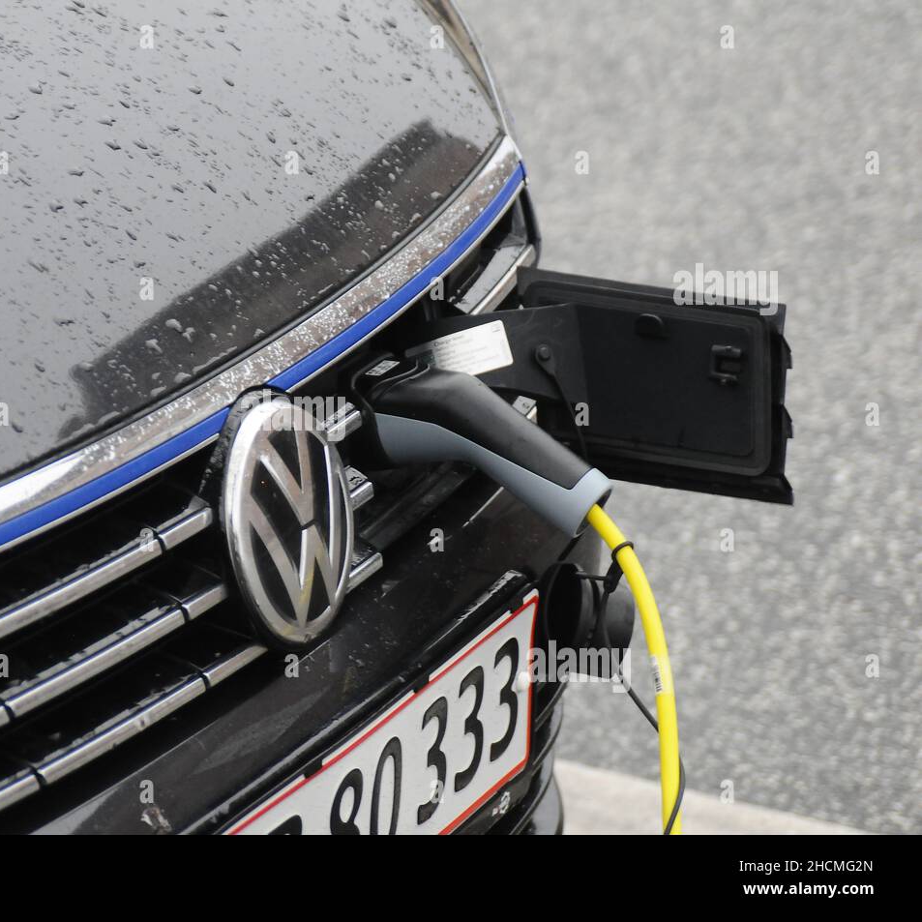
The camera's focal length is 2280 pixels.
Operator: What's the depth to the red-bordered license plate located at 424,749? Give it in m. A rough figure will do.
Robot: 1.7 m
